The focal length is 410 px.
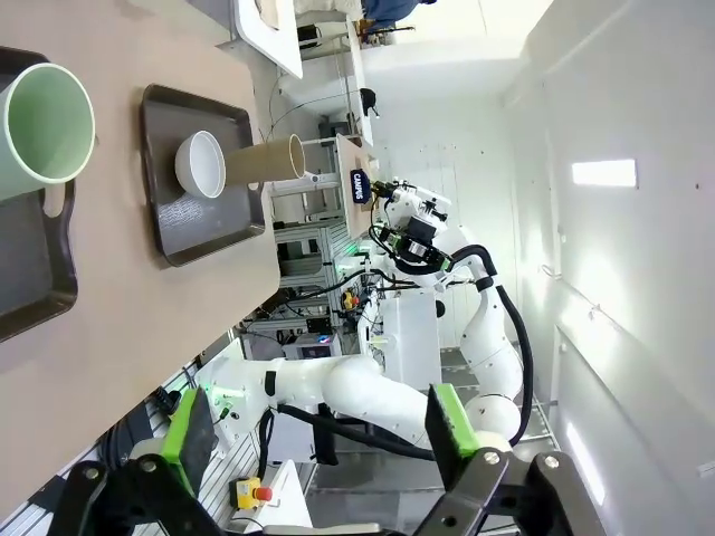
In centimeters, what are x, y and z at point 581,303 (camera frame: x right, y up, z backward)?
(204.3, -23.5, -316.5)

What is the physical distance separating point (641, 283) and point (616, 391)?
885mm

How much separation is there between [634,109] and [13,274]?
292.6 cm

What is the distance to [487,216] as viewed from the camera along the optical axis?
5.035 meters

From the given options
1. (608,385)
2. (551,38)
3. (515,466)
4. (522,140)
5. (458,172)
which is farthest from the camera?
(458,172)

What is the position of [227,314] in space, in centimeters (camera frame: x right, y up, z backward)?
(-23.8, -7.4, -76.7)

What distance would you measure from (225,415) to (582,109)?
3.301m

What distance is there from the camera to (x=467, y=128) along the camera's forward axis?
480.1cm

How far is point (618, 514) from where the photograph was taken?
2200mm

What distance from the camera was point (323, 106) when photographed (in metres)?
4.583

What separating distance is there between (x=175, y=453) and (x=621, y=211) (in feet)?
9.978

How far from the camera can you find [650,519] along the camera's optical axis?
1.751 metres

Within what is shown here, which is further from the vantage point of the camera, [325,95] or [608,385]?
[325,95]

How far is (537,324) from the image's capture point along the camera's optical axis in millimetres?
4385

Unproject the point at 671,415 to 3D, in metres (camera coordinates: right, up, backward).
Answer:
(1.914, -0.827, -1.753)

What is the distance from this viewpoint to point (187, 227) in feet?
2.109

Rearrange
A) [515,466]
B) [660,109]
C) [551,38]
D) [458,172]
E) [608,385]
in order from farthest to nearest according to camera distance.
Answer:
[458,172]
[551,38]
[608,385]
[660,109]
[515,466]

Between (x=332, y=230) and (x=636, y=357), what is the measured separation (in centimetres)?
223.1

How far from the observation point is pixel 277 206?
3.438 metres

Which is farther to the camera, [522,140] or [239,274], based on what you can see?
[522,140]

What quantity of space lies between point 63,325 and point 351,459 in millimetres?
3792

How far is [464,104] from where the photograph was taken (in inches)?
184.69

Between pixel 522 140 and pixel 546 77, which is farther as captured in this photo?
pixel 522 140
